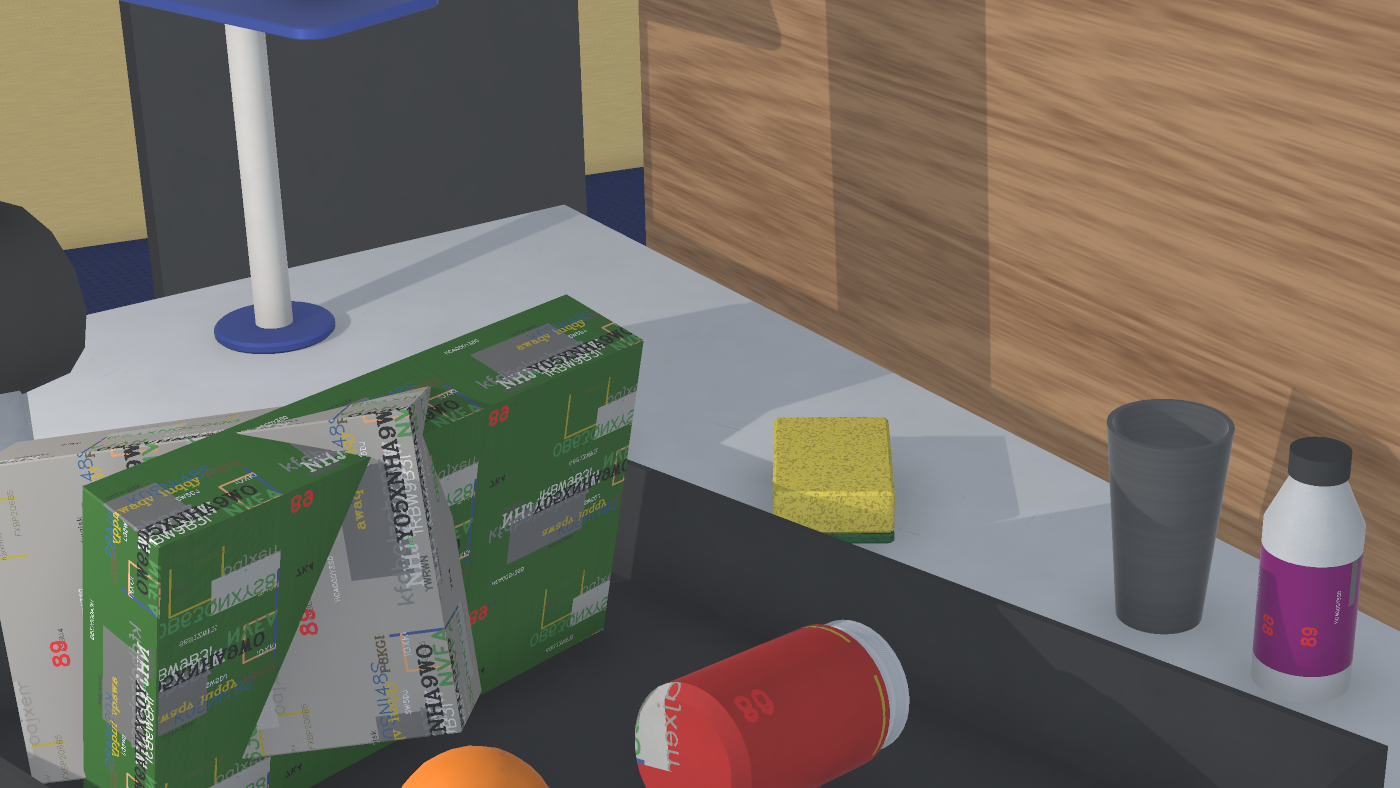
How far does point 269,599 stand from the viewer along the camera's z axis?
1056 millimetres

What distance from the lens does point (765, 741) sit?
1014 mm

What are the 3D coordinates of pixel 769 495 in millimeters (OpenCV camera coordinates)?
(42, 61, 1430)

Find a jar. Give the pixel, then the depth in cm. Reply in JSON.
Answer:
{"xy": [776, 713], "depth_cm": 102.4}

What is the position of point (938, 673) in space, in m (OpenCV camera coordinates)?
(0.119, 0.139, 1.187)

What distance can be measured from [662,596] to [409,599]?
261 mm

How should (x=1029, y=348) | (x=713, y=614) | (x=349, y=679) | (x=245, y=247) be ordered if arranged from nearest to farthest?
(x=349, y=679) < (x=713, y=614) < (x=1029, y=348) < (x=245, y=247)

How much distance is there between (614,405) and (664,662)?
147 millimetres

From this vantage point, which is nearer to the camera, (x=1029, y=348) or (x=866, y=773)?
(x=866, y=773)

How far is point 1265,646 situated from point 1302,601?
0.037 metres

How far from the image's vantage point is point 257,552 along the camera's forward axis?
1036 millimetres

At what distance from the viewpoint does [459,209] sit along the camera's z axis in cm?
302.7

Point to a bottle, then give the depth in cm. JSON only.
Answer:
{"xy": [1309, 577], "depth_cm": 117.2}

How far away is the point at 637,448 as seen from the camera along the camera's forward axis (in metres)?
1.496

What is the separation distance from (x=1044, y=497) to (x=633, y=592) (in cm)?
26.8

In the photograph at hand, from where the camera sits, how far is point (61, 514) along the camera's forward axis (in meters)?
1.078

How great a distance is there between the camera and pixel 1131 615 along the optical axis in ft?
4.166

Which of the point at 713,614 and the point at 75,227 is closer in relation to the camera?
the point at 713,614

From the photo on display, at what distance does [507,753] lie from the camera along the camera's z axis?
1.036 meters
